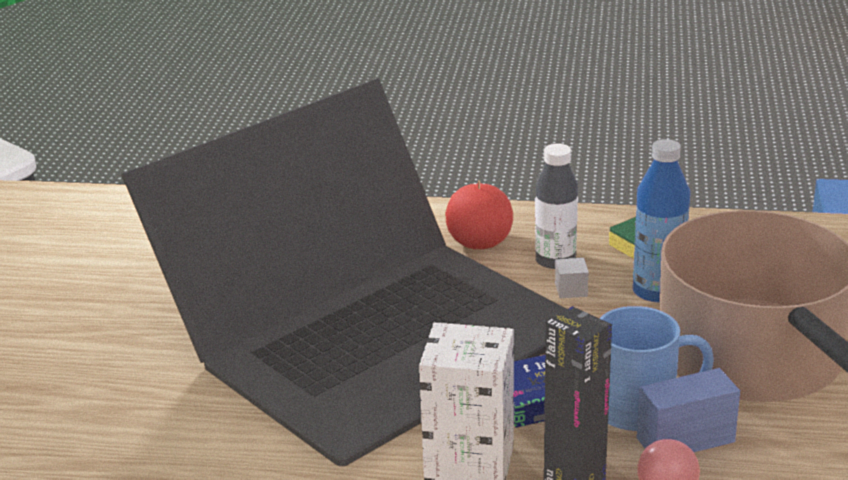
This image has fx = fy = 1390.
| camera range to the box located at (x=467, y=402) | 4.1 ft |
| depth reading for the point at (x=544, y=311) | 5.1 ft |
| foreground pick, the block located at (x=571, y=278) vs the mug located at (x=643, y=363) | The mug |
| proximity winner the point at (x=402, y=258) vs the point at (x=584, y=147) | The point at (x=402, y=258) |
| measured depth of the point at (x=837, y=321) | 4.6 ft |
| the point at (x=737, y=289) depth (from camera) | 5.2 ft |
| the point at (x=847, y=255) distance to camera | 4.8 ft |
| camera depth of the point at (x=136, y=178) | 4.9 ft |
